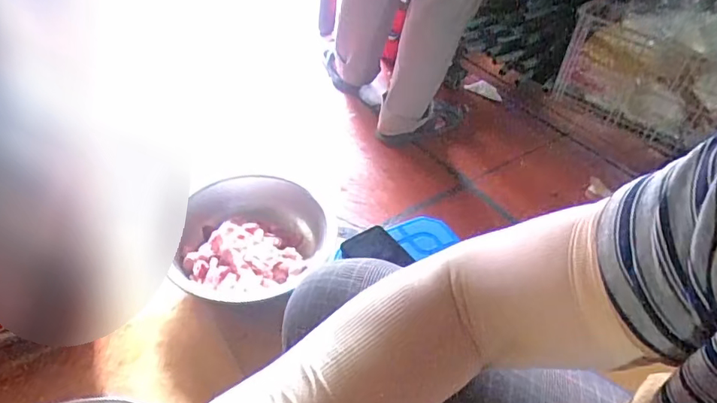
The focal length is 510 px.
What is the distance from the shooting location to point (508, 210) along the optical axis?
4.654 feet

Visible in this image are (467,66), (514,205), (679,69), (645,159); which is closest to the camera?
(679,69)

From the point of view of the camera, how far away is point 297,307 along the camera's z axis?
422 mm

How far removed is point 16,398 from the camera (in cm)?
85.2

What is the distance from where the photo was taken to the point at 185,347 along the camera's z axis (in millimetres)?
907

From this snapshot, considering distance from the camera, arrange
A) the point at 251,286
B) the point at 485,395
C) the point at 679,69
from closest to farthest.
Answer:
the point at 485,395 < the point at 251,286 < the point at 679,69

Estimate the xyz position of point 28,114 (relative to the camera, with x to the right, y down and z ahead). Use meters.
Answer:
(-0.555, -0.146, 0.850)

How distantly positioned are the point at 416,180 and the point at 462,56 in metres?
0.537

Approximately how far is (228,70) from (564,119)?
997 mm

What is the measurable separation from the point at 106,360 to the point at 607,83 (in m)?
1.224

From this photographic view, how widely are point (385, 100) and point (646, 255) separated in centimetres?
124.5

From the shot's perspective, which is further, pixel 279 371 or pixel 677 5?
pixel 677 5

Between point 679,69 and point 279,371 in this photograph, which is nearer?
point 279,371

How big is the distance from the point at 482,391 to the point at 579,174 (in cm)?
111.0

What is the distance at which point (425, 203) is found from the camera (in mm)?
1270

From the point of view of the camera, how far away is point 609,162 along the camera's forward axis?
1313 millimetres

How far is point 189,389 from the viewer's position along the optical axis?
0.852m

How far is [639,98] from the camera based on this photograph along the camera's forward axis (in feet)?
3.945

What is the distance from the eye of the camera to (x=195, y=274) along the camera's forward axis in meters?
0.985

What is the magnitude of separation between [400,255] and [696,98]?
84.6cm

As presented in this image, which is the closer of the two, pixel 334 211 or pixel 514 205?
pixel 334 211

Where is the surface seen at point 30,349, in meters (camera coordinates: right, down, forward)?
(-0.563, 0.254, 0.870)

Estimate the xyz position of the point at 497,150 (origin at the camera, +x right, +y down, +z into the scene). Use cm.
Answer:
(38.3, -13.9, 138.9)
